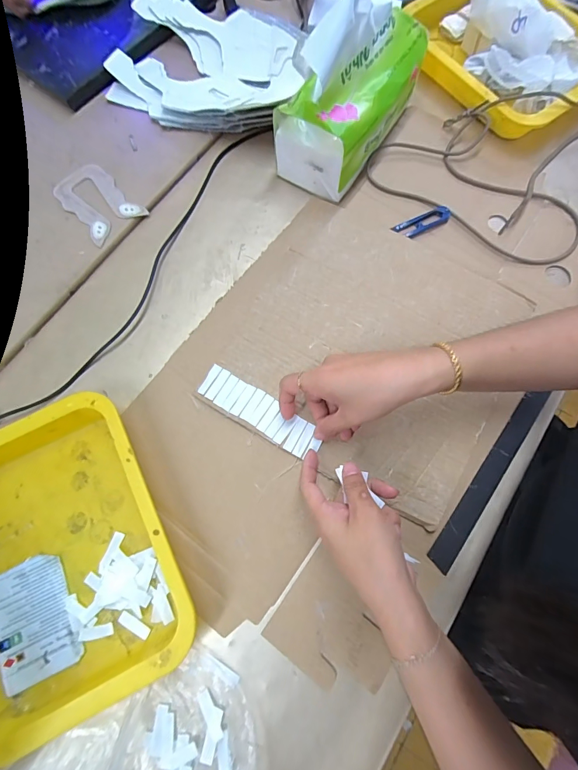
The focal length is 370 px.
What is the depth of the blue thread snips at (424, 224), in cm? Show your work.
Endpoints: (394, 232), (448, 208)
True size ≈ 7.1 cm
Size in pixels = √((448 − 394)² + (232 − 208)²) = 59 px
Depth = focal length × true size ÷ size in pixels = 370 × 7.1 ÷ 59 = 44.5 cm
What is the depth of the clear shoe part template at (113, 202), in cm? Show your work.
Endpoints: (59, 182), (107, 237)
True size ≈ 9.3 cm
Size in pixels = √((107 − 59)² + (237 − 182)²) = 73 px
Depth = focal length × true size ÷ size in pixels = 370 × 9.3 ÷ 73 = 47.1 cm
